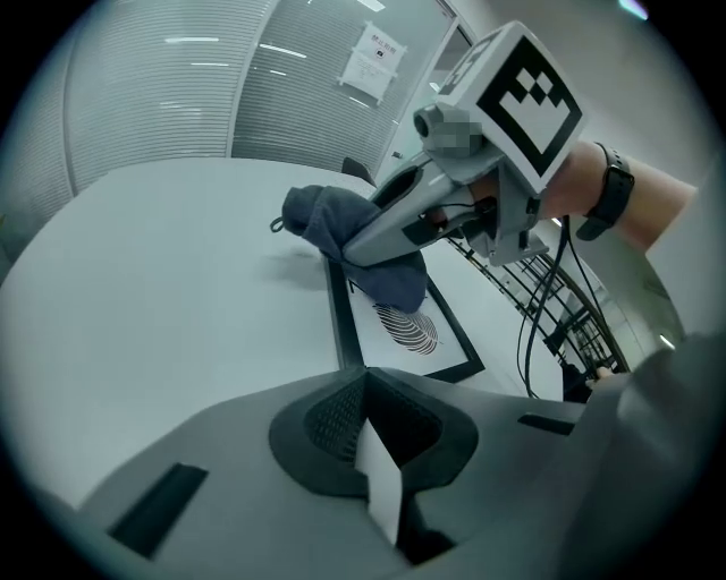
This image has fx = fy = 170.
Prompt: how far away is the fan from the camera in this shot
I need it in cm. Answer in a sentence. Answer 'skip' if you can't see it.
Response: skip

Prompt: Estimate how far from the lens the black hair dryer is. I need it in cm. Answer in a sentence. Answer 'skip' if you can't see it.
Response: skip

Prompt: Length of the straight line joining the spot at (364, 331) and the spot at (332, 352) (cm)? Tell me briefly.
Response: roughly 3.3 cm

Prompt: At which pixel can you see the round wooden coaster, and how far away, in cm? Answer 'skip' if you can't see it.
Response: skip

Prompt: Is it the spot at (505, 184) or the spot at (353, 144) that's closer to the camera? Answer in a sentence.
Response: The spot at (505, 184) sits closer.

